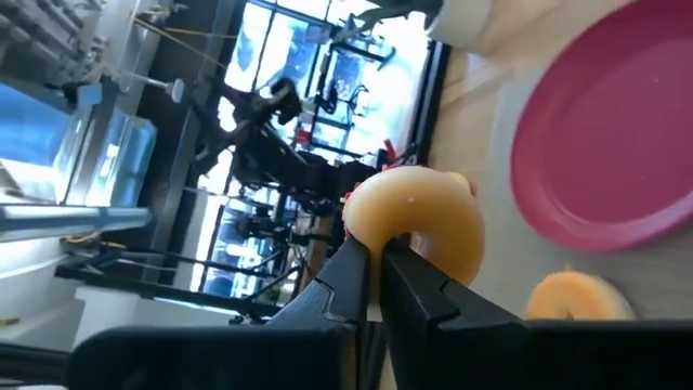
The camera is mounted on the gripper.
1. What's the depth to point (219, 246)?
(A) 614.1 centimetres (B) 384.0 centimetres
B
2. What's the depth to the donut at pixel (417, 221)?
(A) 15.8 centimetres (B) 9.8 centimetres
B
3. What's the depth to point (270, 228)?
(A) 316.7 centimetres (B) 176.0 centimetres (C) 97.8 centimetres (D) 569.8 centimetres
B
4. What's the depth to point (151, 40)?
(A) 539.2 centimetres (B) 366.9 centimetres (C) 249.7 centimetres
B
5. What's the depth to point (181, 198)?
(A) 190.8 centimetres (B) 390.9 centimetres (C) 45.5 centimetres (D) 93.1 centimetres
B
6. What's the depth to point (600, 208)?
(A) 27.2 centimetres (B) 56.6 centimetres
A
